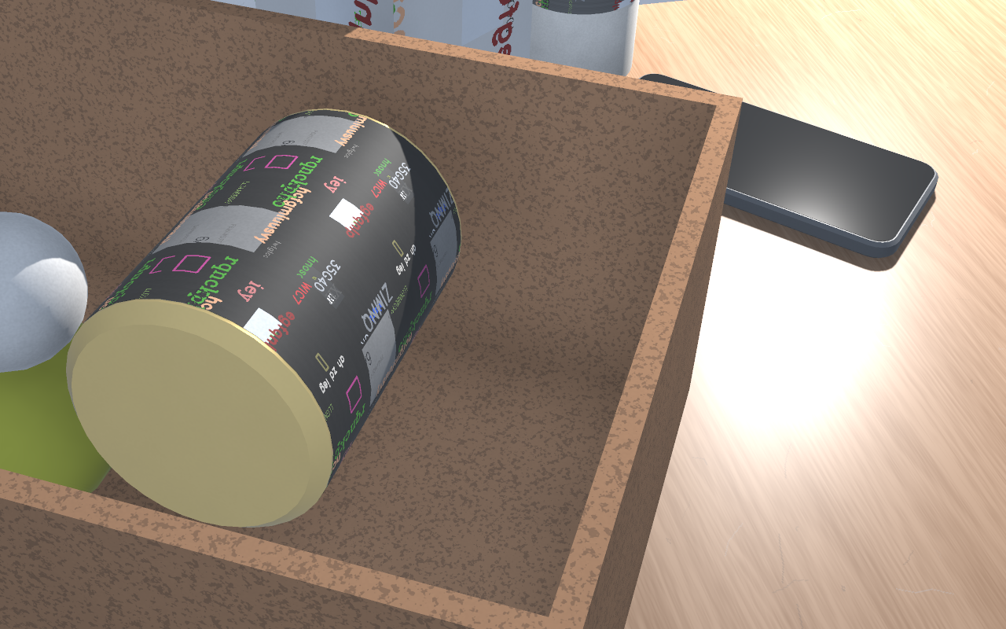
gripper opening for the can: 7.2cm
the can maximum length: 12.6cm
